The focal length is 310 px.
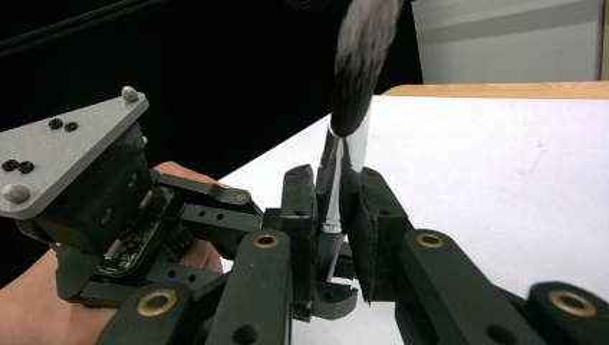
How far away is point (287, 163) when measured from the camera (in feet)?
1.531

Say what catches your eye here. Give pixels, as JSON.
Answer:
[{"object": "silver ferrule", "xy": [335, 178]}, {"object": "bristles", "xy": [359, 58]}]

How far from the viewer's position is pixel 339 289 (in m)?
0.126

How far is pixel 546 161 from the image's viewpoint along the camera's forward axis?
26.8 cm

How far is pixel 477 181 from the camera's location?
280 millimetres

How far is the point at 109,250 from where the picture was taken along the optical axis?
0.459ft

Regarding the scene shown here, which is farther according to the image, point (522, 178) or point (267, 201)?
point (267, 201)

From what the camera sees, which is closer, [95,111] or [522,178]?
[95,111]

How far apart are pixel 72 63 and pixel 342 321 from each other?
1.008 meters

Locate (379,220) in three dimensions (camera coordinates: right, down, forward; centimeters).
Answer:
(1.8, 1.1, 7.3)

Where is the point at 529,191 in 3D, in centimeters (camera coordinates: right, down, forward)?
(17.9, 1.6, 24.6)

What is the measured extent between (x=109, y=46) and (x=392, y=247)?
3.491 feet

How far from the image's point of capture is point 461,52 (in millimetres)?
1472

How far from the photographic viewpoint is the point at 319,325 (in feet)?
0.702

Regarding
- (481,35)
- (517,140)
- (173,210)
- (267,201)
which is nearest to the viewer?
(173,210)

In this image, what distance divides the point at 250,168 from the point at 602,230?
41.3cm

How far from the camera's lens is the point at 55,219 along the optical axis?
0.115 m

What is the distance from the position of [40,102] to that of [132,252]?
3.192 feet
